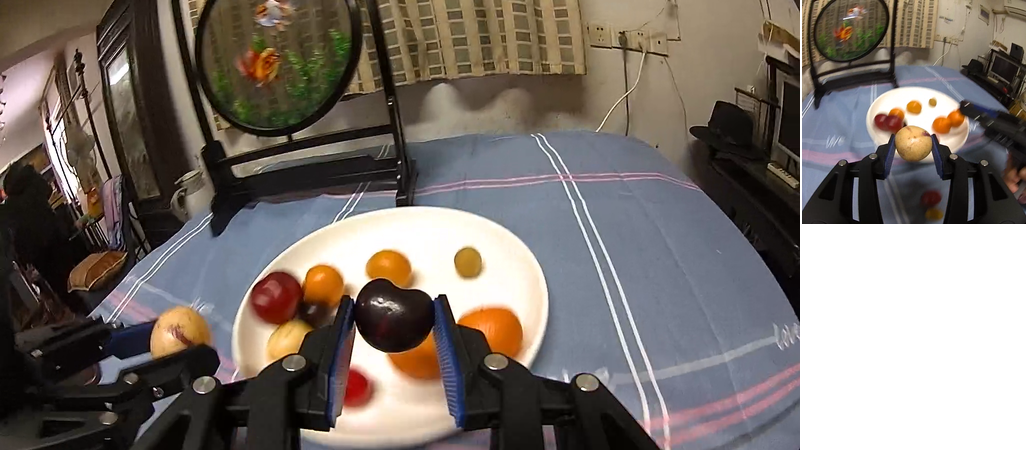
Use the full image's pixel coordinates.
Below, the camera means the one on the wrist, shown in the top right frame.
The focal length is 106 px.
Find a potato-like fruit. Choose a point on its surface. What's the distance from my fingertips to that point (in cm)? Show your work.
Where the fingertips would meet: pixel (912, 137), depth ≈ 13.1 cm
Potato-like fruit: pixel (913, 145), depth ≈ 9.6 cm
Ahead = object depth - fingertip depth = 9.6 - 13.1 = -3.5 cm
Right of the fingertips ≈ 0.1 cm
Down from the fingertips ≈ -0.1 cm
Distance = √(ahead² + right² + down²) = √((-3.5)² + 0.1² + (-0.1)²) = 3.5 cm
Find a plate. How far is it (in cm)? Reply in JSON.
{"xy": [885, 105], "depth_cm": 29.3}
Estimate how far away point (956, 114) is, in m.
0.241
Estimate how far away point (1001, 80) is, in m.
1.014
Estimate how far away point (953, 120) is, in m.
0.241
